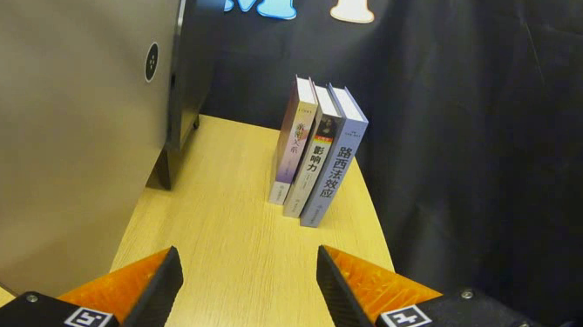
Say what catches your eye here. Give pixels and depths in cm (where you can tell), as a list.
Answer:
- cabinet door (39, 70)
- table (248, 243): 43.0 cm

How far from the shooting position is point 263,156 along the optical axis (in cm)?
63.4

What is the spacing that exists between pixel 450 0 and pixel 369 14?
0.332 metres

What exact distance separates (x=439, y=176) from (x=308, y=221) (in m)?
0.534

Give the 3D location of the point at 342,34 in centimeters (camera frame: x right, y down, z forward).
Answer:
(19.7, -50.5, 87.5)

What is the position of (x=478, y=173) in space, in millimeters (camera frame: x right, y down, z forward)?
(552, 55, 684)

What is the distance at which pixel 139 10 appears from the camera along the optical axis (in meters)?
0.173

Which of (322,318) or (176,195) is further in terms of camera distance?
(176,195)

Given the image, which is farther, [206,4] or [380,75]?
[380,75]

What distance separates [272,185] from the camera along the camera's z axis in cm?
50.8

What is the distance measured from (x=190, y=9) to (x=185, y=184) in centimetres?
35.4

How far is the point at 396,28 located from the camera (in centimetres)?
89.3

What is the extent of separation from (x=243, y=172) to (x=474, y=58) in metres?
0.792

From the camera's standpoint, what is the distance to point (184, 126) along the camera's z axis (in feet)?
1.422

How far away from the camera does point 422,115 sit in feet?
2.761

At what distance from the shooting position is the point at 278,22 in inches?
32.08

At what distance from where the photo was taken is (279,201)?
51.5cm

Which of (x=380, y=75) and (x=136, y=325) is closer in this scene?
(x=136, y=325)
